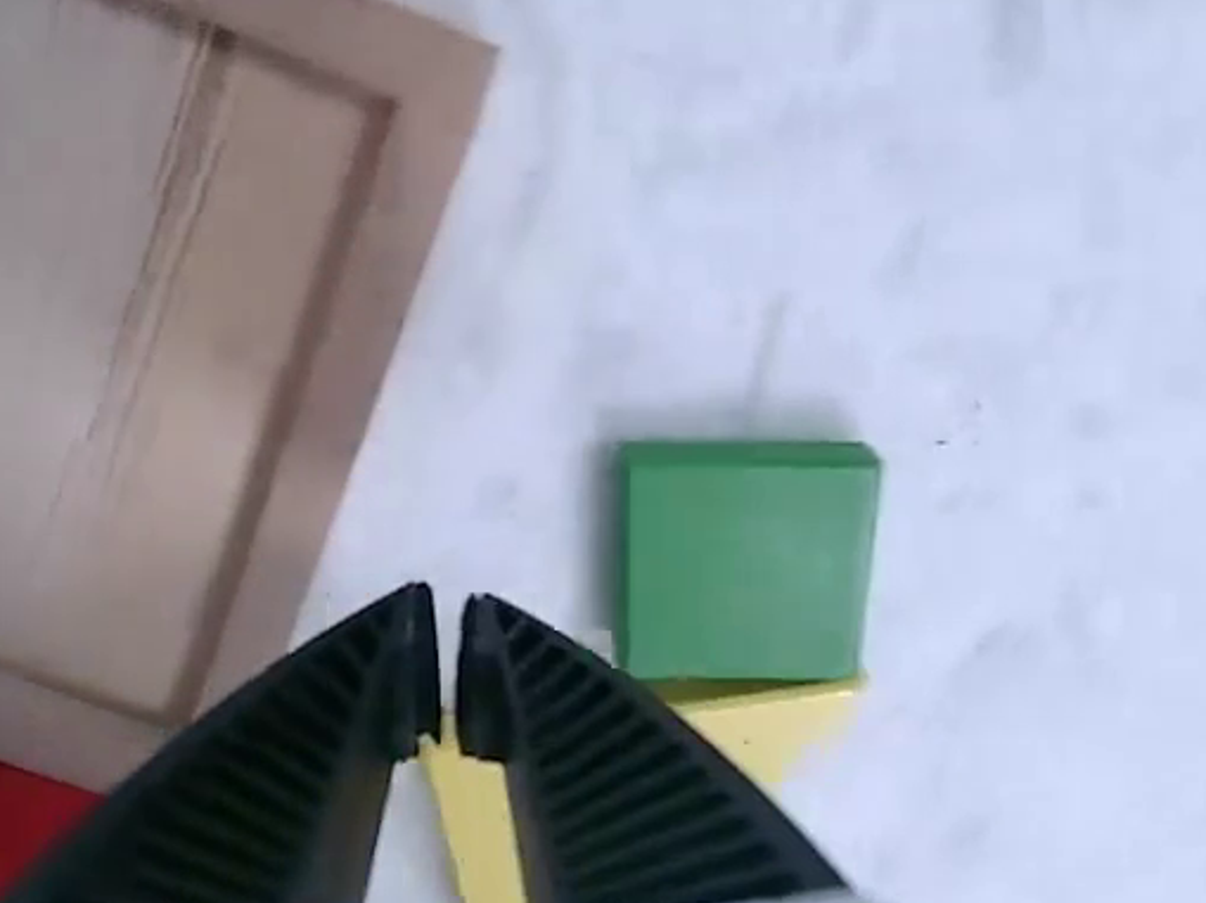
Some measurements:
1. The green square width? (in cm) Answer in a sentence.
Width-wise, the green square comes in at 3.5 cm.
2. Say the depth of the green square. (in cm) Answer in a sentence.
Relative to the camera, the green square sits at a depth of 15.3 cm.
